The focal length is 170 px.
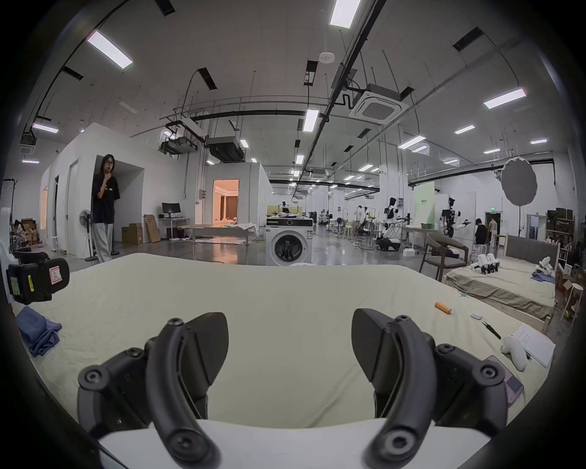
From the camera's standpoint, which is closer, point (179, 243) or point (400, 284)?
point (400, 284)

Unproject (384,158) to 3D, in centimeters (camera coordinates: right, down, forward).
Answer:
(395.2, -333.4, 641.8)

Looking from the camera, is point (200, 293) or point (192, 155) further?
point (192, 155)

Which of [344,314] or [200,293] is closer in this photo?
[344,314]

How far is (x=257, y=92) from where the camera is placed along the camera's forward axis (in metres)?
4.611

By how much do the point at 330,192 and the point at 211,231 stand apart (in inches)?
277.79

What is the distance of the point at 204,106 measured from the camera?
4849mm

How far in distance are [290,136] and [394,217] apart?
6.569 metres

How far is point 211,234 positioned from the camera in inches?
79.32

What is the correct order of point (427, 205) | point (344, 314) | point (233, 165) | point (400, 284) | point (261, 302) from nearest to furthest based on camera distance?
1. point (344, 314)
2. point (261, 302)
3. point (400, 284)
4. point (427, 205)
5. point (233, 165)

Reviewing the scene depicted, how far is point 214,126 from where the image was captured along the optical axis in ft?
19.378

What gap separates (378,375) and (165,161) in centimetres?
720.7

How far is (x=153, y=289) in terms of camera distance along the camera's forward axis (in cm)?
53.7

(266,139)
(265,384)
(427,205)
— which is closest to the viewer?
(265,384)

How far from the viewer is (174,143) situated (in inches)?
181.13

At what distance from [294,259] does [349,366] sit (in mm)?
1938

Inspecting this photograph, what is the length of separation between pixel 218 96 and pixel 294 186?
17.353ft

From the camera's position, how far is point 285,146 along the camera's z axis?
833.8 centimetres

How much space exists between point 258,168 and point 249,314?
713.7 cm

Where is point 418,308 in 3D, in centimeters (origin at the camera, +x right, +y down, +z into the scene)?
(44.7, 26.4, 47.9)

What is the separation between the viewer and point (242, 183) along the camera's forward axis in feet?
22.273

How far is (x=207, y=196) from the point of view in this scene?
6642 mm

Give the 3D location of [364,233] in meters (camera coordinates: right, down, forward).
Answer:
(3.450, -0.062, 7.984)
